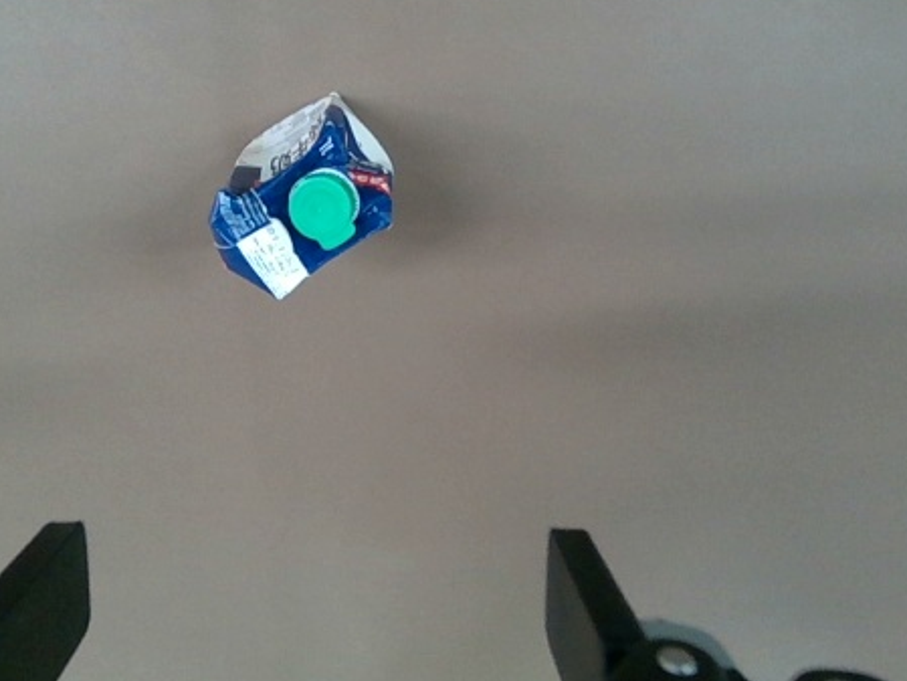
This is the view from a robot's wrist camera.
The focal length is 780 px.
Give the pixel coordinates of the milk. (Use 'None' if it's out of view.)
(299, 219)
